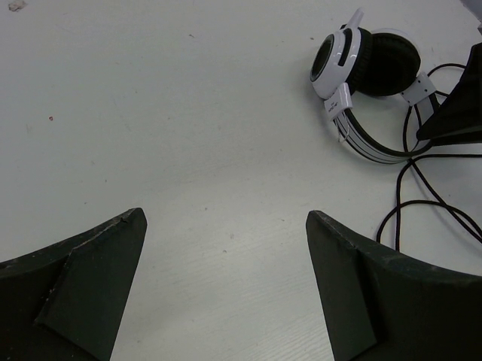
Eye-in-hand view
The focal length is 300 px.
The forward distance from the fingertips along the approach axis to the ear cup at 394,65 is 30.1 centimeters.
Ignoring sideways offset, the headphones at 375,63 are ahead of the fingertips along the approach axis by 31.1 centimeters.
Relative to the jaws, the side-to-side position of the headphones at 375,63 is 20.0 centimeters to the right.
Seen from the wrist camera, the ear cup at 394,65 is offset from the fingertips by 22.2 centimeters to the right.
